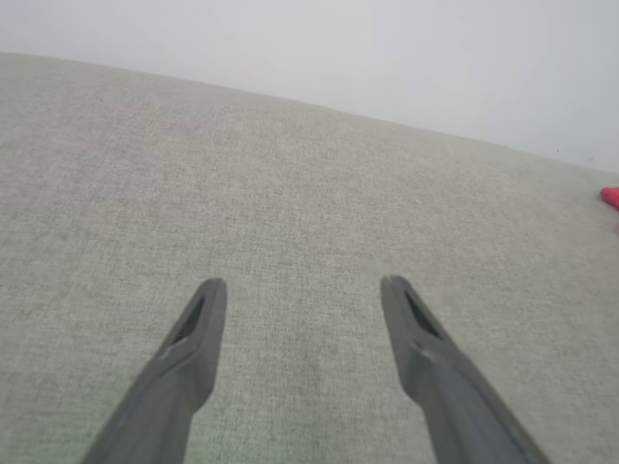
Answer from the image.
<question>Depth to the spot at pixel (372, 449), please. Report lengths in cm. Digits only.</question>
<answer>14.3</answer>
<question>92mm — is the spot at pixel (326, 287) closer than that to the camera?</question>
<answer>No.</answer>
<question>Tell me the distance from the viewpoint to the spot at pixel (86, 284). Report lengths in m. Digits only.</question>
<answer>0.165</answer>
